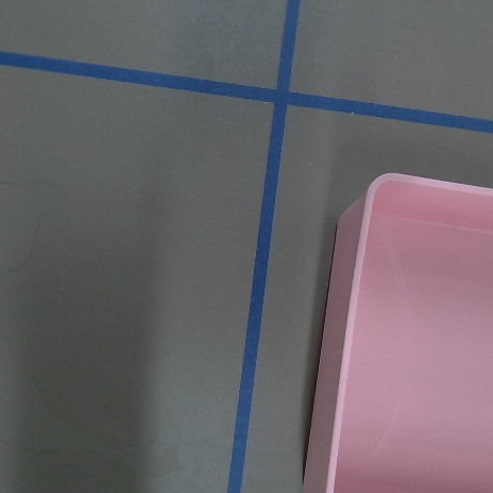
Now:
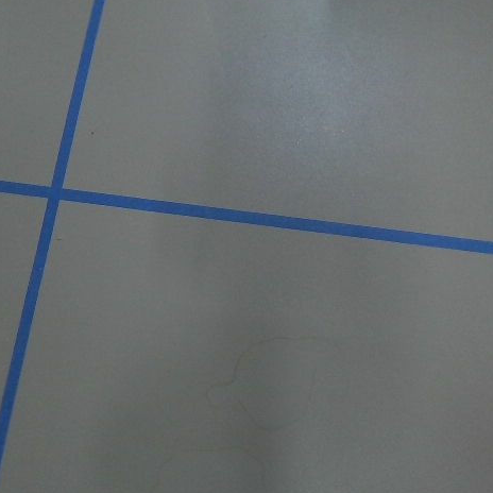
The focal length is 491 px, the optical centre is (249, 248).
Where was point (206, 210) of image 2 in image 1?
out of view
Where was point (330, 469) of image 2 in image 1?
[56, 311]
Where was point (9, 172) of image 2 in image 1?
out of view
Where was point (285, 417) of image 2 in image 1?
[9, 262]
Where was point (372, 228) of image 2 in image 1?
[106, 67]
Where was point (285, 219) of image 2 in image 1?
[10, 55]
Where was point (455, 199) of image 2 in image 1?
[196, 36]
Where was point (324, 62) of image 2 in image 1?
out of view
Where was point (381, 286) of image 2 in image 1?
[114, 128]
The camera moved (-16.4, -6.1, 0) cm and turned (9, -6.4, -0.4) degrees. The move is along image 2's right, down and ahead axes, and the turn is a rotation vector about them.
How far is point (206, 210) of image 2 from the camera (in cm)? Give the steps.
Match in image 1: out of view, so can't triangulate
Estimated depth ≈ 40.7 cm
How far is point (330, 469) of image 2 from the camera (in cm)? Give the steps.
Match in image 1: (56, 311)
Lens distortion: small
Corrected for the turn = (56, 311) rotated by (-9, 6.4, 0.4) degrees = (111, 387)
Shift in x = 111 - 330 = -219 px
Pixels from centre = 111 - 249 = -138 px
Depth = (focal length × move right - pixels from centre × move ahead) / shift = (491 × (-16.4) - (-138) × 0) / (-219) = (-8052.4 - 0) / (-219) = -8052.4 / (-219) = 36.8 cm
